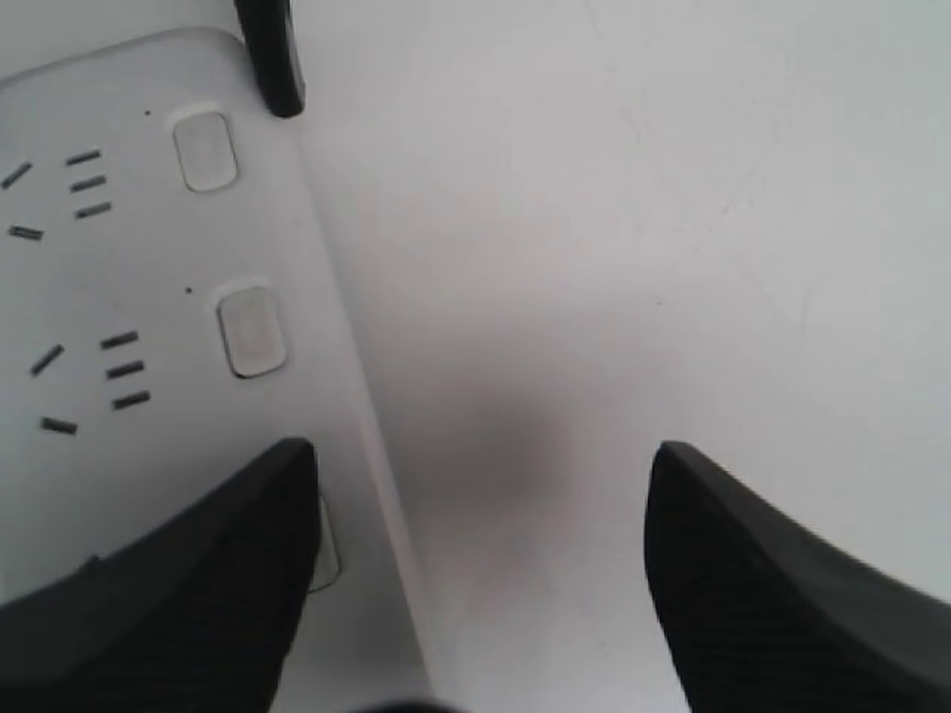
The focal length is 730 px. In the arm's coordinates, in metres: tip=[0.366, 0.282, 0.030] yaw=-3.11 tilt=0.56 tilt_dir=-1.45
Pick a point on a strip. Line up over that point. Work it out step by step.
Strip: at (57, 349)
Where the gripper would land: (487, 515)
Error right in the image ≈ -0.085 m
Error up in the image ≈ 0.031 m
Image right, in the arm's axes = (cos(yaw), sin(yaw)) = (cos(-3.11), sin(-3.11)) = (-1.000, -0.032)
Image up, in the arm's axes = (-sin(yaw), cos(yaw)) = (0.032, -1.000)
Move = error right · image right + error up · image up = -0.085 · (-1.000, -0.032) + 0.031 · (0.032, -1.000) = (0.086, -0.028) m
Target = tip + move = (0.366, 0.282) + (0.086, -0.028) = (0.452, 0.254) m
Distance to move = √(0.086² + (-0.028)²) = 0.090 m
Already lined up (within 0.02 m)? 0.090 ≥ 0.02, so no
